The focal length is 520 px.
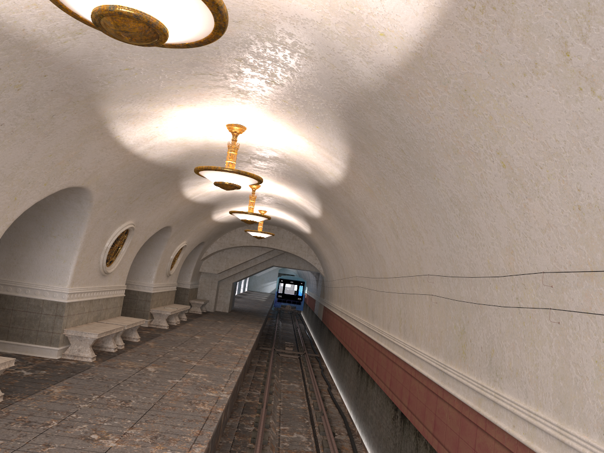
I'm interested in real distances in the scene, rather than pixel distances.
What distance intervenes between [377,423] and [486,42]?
307 inches

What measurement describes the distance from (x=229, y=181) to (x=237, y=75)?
202 cm

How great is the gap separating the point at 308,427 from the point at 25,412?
21.0 ft

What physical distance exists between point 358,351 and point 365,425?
1.81 metres

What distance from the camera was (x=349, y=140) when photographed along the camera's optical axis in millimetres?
6123

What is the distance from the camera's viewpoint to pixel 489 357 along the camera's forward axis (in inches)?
177

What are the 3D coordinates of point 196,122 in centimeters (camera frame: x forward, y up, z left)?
(754, 149, 153)

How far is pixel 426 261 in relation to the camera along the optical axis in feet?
20.1

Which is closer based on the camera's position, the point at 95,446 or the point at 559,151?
the point at 559,151

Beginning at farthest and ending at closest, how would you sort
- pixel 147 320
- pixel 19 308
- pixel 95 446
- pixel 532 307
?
pixel 147 320 > pixel 19 308 > pixel 95 446 > pixel 532 307

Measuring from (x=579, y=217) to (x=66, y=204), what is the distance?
795 centimetres

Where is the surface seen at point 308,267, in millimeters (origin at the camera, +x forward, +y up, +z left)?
(24345, -1908, -316)

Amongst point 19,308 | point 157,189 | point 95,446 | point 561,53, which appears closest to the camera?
point 561,53

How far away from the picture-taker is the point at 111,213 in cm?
965

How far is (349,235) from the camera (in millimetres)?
10976

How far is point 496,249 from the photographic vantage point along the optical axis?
4.09m

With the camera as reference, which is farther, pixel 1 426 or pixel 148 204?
pixel 148 204

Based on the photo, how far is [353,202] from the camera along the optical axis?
8511mm

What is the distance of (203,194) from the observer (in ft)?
42.3

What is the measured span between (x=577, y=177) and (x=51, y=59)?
4451 mm

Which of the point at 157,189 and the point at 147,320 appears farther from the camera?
the point at 147,320

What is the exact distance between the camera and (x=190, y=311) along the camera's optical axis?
21.4m

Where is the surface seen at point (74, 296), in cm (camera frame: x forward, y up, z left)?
(945, -127, 412)
